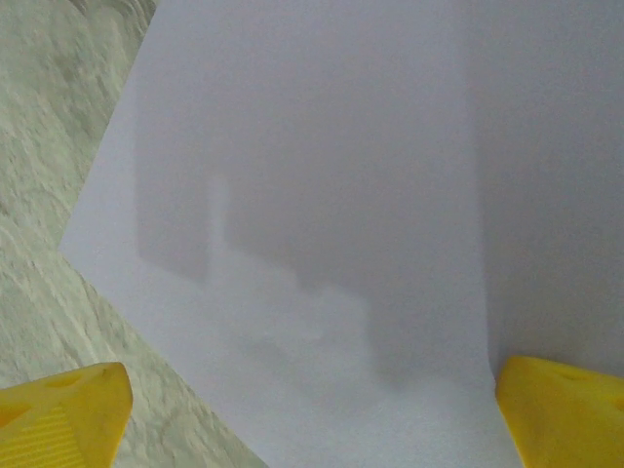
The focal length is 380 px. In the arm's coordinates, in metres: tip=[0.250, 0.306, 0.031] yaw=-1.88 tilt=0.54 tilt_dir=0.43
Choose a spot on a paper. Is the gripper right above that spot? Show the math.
Paper: pixel (276, 216)
Going straight down, the gripper lands at: (339, 354)
Offset right in the picture ≈ -0.018 m
Offset up in the picture ≈ 0.039 m
Picture right, in the arm's axes = (cos(yaw), sin(yaw)) = (cos(-1.88), sin(-1.88)) = (-0.304, -0.953)
Picture up, in the arm's axes = (-sin(yaw), cos(yaw)) = (0.953, -0.304)
Move = offset right × picture right + offset up × picture up = -0.018 × (-0.304, -0.953) + 0.039 × (0.953, -0.304) = (0.043, 0.005) m
Goal = tip + move = (0.250, 0.306) + (0.043, 0.005) = (0.293, 0.311) m
Distance to move = √(0.043² + 0.005²) = 0.043 m
Lined up (within 0.02 m)? 0.043 ≥ 0.02, so no
